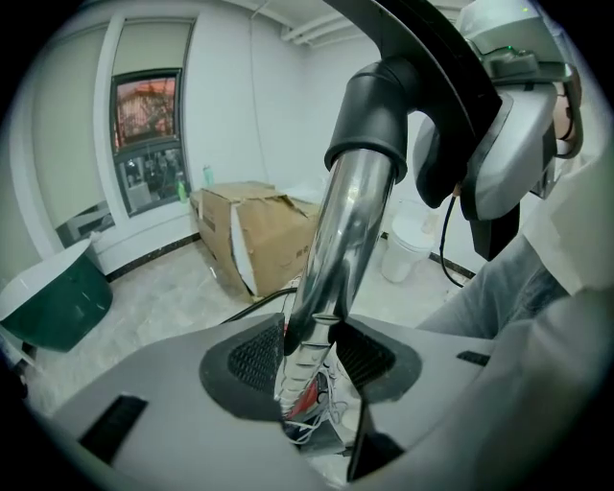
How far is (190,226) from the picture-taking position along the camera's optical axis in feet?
4.242

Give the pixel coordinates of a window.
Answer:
(146,139)

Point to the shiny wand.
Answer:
[344, 230]

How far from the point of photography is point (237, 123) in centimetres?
119.5

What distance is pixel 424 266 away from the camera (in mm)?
1266

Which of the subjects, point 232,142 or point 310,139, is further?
point 310,139

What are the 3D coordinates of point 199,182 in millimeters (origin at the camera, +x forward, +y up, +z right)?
(1207, 622, -1126)

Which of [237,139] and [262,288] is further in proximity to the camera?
[237,139]

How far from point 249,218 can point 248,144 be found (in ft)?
4.464

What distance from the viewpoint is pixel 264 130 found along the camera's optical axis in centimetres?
144.5

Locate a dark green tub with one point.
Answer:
[53, 302]

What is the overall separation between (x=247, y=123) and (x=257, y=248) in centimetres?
155.3

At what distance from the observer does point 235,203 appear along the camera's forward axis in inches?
21.94

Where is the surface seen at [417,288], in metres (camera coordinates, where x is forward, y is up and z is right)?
(1.035, -0.385, 0.927)

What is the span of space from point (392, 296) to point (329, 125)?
2.063 metres

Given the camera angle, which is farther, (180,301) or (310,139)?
(310,139)

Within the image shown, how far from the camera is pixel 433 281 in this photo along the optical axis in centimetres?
109.1

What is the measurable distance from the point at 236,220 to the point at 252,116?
153.8 cm

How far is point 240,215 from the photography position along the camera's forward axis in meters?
0.586

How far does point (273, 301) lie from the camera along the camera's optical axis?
0.904 meters
